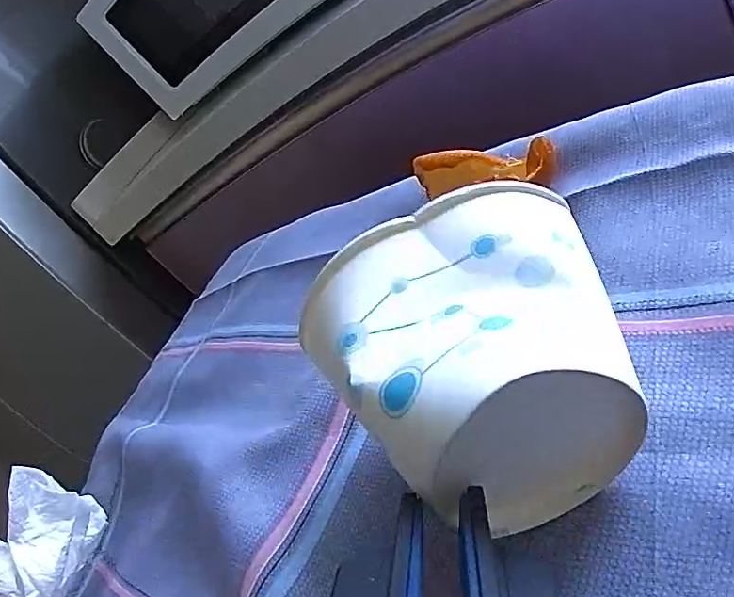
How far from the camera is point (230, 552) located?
19.3 centimetres

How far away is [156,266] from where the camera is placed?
807mm

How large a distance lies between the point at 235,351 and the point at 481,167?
0.16 m

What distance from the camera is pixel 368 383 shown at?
12.4 centimetres

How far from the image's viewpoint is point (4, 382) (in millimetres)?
969

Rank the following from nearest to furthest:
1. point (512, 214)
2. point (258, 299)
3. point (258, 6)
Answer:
point (512, 214)
point (258, 299)
point (258, 6)

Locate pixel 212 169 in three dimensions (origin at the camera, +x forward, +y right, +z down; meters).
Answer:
(0.644, -0.180, -0.151)

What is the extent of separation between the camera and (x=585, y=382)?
0.10 metres

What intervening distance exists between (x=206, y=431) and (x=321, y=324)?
14.6cm

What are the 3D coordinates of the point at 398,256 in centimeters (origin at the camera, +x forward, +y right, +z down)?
(14.1, 0.8, -1.0)

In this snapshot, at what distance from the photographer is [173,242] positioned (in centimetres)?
74.2

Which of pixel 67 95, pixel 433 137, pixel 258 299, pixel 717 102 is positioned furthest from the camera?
pixel 67 95

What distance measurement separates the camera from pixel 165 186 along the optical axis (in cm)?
67.5

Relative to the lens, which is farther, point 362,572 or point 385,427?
point 385,427

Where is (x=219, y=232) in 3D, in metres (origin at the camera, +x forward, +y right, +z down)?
(0.705, -0.184, -0.085)

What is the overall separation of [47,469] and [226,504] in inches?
53.01

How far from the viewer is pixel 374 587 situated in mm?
84

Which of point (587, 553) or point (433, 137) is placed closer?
point (587, 553)

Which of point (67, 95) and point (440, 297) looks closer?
point (440, 297)

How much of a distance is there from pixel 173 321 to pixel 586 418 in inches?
31.14

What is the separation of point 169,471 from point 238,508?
0.08 meters

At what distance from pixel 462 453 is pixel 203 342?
0.910 feet

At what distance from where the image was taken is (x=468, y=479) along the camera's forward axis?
11.3cm
